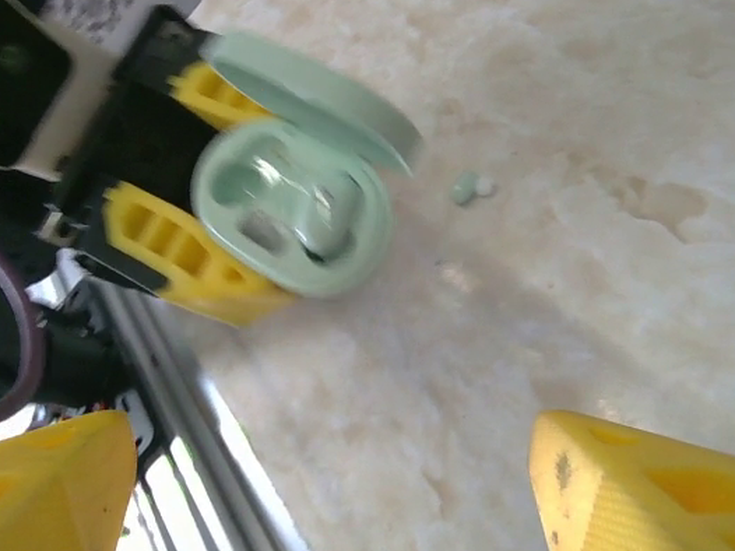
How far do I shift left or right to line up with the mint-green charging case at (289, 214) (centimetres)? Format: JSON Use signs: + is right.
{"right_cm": -1.1}
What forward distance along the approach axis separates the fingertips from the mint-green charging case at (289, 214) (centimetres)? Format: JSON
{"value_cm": 6.5}
